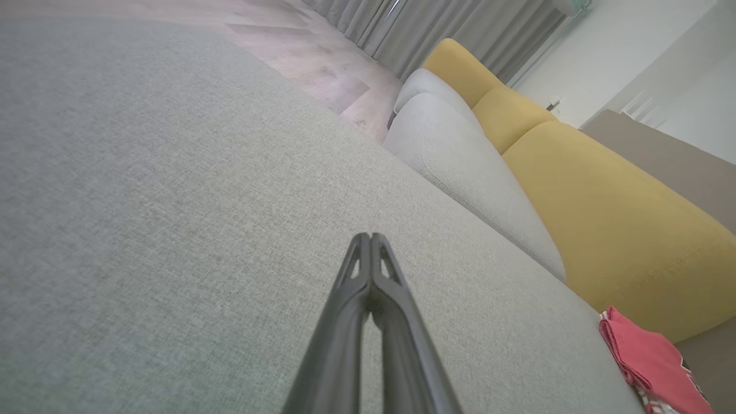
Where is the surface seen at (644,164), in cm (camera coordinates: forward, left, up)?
(112.6, -116.0, 22.7)

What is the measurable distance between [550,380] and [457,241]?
16.1cm

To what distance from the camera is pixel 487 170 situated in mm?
826

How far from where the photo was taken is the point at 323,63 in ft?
6.270

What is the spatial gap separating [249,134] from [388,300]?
0.223m

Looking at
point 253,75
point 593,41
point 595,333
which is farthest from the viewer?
point 593,41

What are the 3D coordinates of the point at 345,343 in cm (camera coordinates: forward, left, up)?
(6.2, 0.5, -2.8)

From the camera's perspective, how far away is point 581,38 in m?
2.253

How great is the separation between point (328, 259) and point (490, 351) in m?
0.162

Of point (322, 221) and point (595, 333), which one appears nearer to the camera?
point (322, 221)

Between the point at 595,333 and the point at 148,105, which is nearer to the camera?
the point at 148,105

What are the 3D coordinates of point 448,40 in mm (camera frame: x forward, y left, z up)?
(2439, -712, 1576)

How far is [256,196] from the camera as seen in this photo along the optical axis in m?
0.199

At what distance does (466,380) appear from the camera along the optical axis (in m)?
0.203

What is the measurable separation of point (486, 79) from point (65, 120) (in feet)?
9.295

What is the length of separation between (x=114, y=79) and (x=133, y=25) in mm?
129

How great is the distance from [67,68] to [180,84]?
0.075 m

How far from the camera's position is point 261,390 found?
131 mm

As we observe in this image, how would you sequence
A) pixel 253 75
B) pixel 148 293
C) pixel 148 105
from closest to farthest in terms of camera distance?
pixel 148 293
pixel 148 105
pixel 253 75

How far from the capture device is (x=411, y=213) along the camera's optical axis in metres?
0.313

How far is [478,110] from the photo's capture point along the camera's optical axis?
7.799ft

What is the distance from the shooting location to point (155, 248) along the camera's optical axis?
14.1cm
